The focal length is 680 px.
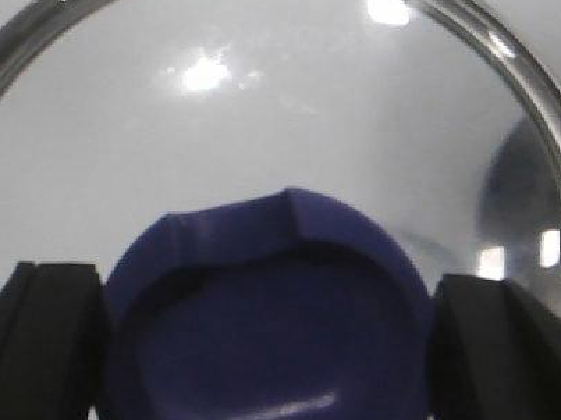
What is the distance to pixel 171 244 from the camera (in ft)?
0.359

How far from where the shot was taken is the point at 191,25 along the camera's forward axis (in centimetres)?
30.2

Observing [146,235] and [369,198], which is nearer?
[146,235]

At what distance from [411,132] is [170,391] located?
21.3 cm

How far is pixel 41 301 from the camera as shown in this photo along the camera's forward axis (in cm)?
9.4

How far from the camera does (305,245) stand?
10.8 centimetres

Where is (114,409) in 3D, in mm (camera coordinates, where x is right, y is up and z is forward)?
(-26, -31, 110)

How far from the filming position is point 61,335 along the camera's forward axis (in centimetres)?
8.9

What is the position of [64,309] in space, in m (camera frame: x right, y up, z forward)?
(-0.029, -0.013, 0.093)

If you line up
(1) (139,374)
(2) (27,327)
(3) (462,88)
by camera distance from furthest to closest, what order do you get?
(3) (462,88) → (1) (139,374) → (2) (27,327)

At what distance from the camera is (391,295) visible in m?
0.111

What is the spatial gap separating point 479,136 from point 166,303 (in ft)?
0.732

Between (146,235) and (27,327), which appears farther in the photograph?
(146,235)

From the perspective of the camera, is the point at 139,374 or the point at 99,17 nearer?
the point at 139,374

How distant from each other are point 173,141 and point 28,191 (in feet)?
0.231

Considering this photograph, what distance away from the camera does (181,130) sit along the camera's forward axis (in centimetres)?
30.6

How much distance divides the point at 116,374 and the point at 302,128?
207 mm

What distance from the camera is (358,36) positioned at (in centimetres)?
29.9

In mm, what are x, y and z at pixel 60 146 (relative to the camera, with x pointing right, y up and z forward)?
(-100, 29, 308)

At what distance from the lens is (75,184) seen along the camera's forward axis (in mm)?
310

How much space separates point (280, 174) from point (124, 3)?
4.12 inches

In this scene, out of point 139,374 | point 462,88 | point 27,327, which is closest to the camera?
point 27,327
